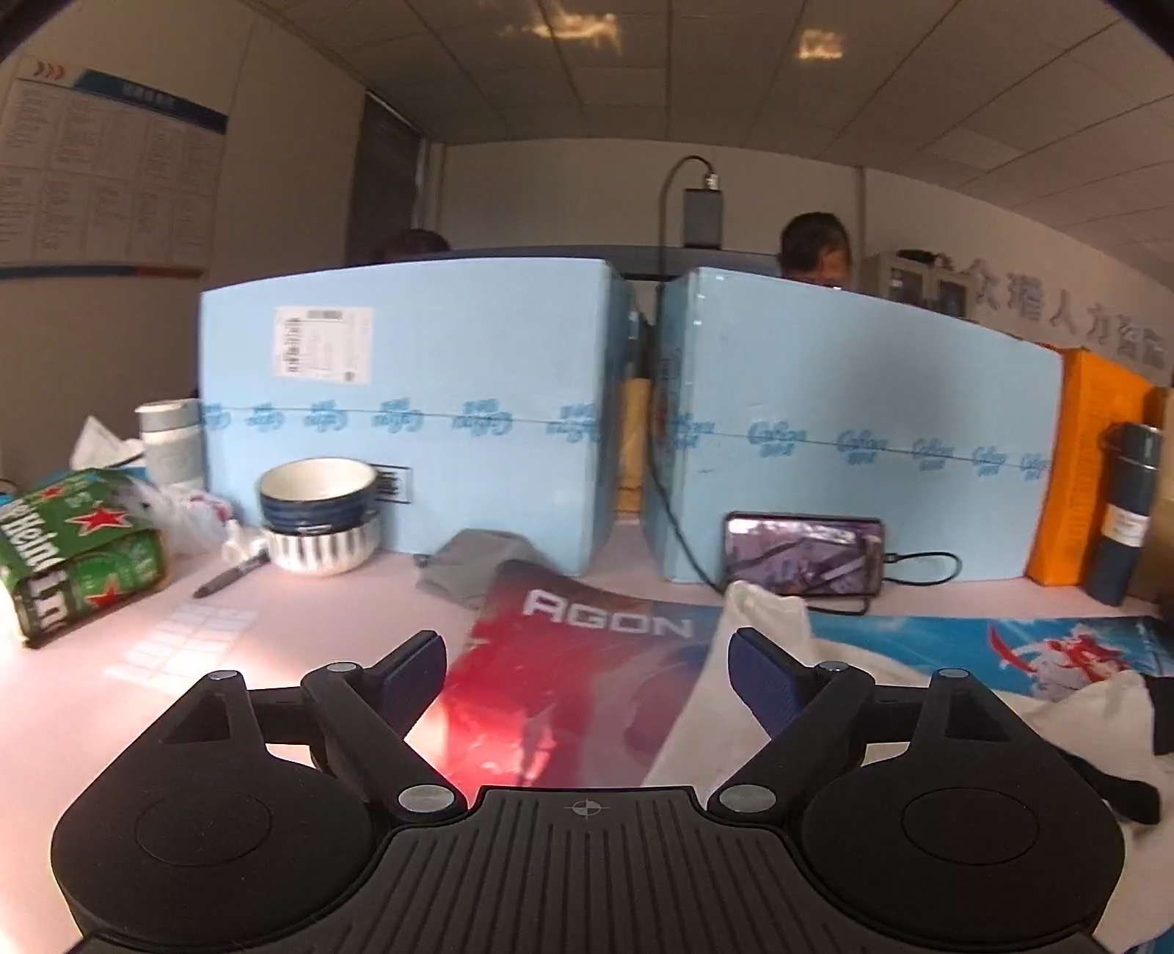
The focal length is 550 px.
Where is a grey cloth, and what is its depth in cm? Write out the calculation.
Location: (462, 571)
Endpoints: (430, 592), (525, 538)
Size in the image = √((525 − 430)² + (592 − 538)²) = 109 px
Actual size ≈ 9.5 cm
Depth = focal length × actual size / size in the image = 550 × 9.5 / 109 = 47.9 cm
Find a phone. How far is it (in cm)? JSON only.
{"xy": [797, 555], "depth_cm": 47.0}
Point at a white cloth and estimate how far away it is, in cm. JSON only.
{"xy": [703, 737], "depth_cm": 27.7}
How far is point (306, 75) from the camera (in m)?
1.97
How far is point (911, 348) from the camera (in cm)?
44.2
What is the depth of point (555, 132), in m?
3.53
